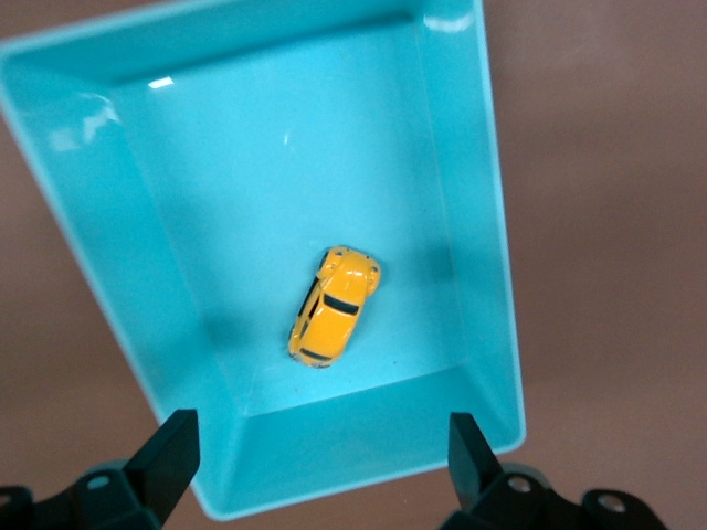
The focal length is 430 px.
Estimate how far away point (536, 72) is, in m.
0.314
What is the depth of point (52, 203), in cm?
22.7
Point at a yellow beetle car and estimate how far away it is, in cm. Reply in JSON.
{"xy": [347, 278], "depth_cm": 33.6}
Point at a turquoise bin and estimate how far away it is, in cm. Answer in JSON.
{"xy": [210, 142], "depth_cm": 31.1}
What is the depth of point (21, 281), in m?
0.335
